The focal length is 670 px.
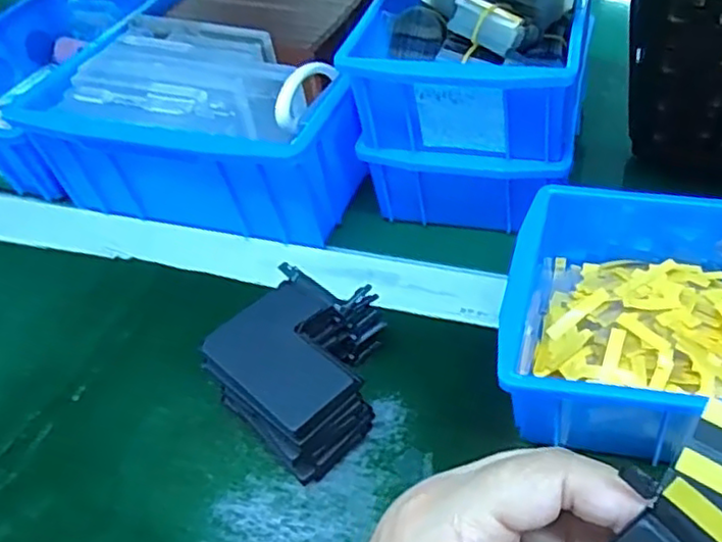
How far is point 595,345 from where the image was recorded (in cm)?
32.6

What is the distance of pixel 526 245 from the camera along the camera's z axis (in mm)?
331

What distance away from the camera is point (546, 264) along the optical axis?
0.387 m

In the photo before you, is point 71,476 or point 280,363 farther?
point 71,476

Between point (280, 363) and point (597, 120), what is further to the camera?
point (597, 120)

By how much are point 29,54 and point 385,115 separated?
0.391m

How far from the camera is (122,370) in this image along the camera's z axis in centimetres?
40.9

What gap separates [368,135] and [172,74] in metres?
0.152

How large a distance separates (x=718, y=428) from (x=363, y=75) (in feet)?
0.882

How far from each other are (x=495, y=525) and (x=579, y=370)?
16.6 centimetres

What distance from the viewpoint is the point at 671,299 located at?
13.01 inches

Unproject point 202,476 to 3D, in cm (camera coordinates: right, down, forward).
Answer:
(-7.4, 10.1, 35.2)

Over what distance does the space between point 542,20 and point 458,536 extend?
32.3cm

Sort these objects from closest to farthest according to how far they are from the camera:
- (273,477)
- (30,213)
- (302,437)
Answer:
(302,437)
(273,477)
(30,213)

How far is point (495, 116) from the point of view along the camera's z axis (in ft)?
1.213

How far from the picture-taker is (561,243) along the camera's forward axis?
38.3 cm

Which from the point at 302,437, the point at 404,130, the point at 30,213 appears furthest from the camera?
the point at 30,213

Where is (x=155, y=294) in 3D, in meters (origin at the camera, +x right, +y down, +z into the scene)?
(-0.119, 0.014, 0.441)

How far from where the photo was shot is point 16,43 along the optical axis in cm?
63.4

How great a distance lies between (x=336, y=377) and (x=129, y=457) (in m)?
0.123

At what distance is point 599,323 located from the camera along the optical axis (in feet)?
1.099

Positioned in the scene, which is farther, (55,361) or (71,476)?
(55,361)

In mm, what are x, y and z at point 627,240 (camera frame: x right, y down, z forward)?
(157, -18, 372)
